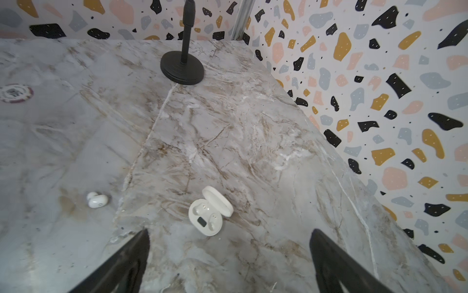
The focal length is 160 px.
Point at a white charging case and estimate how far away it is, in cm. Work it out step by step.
Pixel: (207, 210)
Opposite edges: (195, 200), (222, 221)
Apparent size = sqrt((222 - 195)^2 + (221 - 200)^2) = 34 px
Real size: about 5.5 cm
Distance = focal length * real size / apparent size = 160 * 5.5 / 34 = 25.9 cm
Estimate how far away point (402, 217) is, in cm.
44.4
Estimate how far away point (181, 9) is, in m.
0.53
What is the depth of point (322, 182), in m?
0.42
